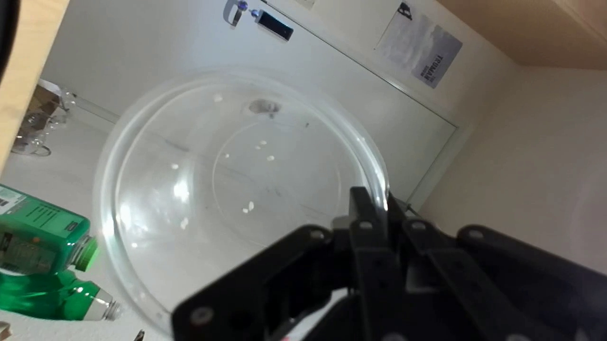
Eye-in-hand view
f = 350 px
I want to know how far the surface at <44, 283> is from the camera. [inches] Close to 22.5 inches.
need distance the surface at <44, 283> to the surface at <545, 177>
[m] The distance is about 1.966 metres.
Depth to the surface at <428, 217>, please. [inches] Roughly 92.1 inches from the viewpoint.
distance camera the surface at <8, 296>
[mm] Approximately 558 millimetres.
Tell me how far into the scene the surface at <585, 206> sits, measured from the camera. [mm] Estimated at 1482 millimetres.
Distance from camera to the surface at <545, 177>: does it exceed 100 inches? no
